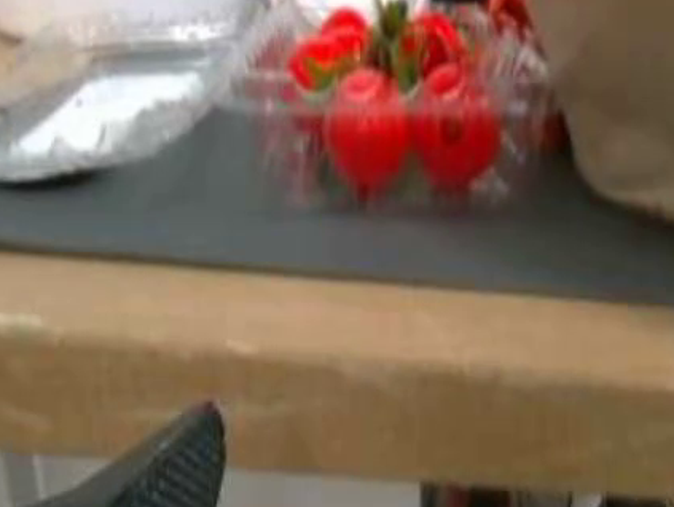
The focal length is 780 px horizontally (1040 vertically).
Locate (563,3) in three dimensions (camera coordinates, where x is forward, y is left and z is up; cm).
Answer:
(21.4, -6.4, 5.3)

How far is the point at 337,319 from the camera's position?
172 millimetres

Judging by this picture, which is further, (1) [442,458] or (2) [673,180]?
(2) [673,180]

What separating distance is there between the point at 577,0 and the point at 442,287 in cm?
7.4

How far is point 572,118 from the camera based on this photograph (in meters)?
0.238

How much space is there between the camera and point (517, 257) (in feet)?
0.662

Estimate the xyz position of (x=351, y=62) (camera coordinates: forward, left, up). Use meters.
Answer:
(0.273, -0.007, 0.048)

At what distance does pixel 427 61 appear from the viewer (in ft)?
0.960

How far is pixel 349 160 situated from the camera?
0.727ft

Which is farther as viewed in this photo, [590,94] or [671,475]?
[590,94]

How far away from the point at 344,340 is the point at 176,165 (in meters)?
0.112

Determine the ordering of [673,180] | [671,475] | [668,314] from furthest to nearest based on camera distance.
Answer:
[673,180] → [668,314] → [671,475]

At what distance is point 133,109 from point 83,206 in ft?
0.283

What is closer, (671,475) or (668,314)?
(671,475)

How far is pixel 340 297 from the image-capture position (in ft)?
0.596

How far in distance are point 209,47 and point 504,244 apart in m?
0.262

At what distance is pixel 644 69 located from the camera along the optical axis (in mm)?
201

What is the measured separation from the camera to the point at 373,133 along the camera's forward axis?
21.8cm

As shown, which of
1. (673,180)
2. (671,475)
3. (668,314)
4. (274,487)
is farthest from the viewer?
(274,487)

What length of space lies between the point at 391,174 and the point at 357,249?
29 millimetres

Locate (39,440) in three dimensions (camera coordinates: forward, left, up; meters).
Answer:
(0.172, 0.061, -0.030)

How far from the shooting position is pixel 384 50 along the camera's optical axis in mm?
294

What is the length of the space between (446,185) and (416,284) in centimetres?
5.0
